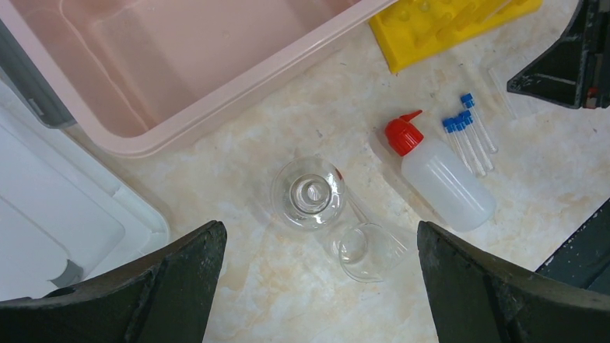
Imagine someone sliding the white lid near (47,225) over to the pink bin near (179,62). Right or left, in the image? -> Right.
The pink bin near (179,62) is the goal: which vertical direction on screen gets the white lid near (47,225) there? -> Up.
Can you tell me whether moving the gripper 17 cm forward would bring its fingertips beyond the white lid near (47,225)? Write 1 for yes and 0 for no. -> 1
